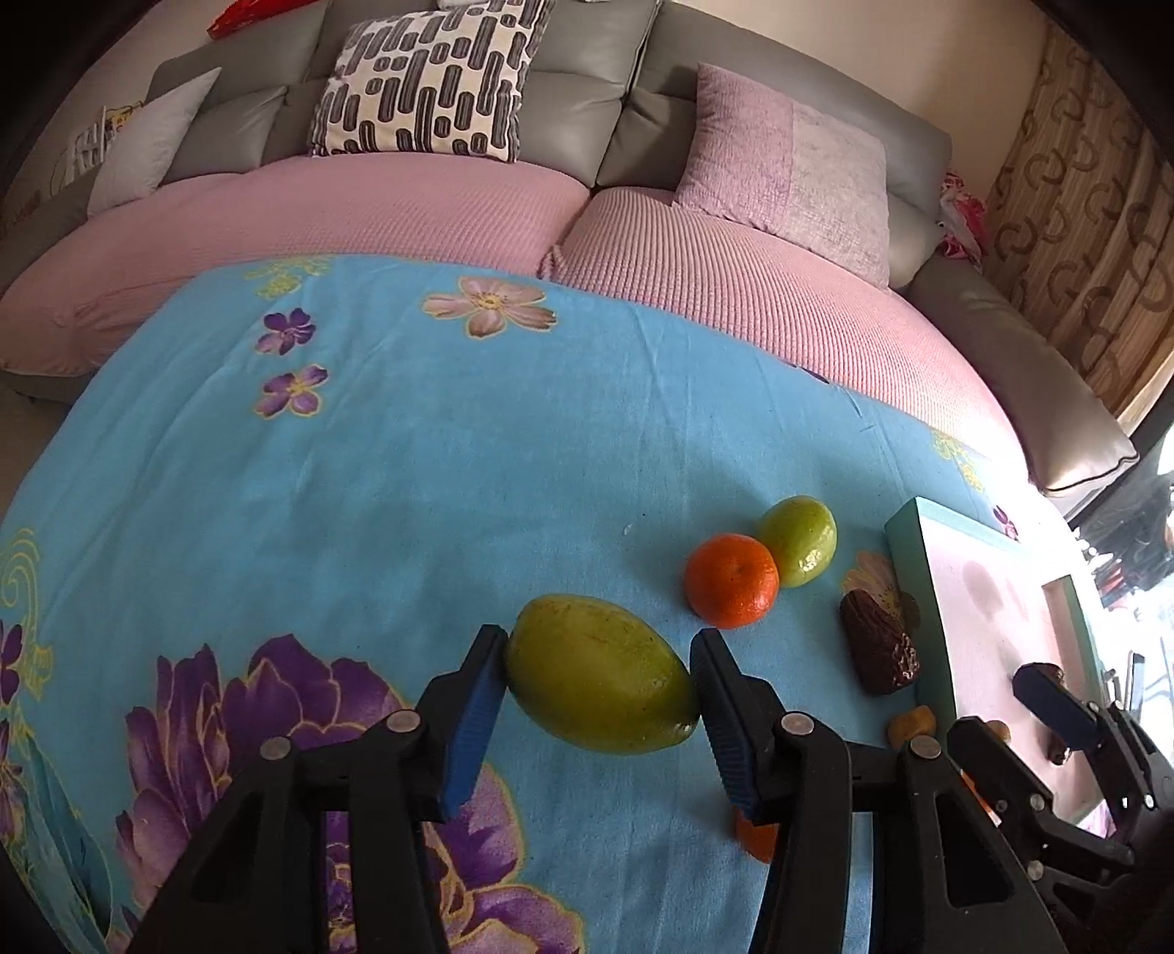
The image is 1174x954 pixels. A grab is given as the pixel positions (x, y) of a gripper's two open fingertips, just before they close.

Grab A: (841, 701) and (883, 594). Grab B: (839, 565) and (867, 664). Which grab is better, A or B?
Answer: A

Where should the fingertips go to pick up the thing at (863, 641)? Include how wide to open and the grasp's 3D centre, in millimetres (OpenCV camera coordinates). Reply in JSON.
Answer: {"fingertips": [[852, 703], [880, 597]], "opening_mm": 69, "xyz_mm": [133, 62, 184]}

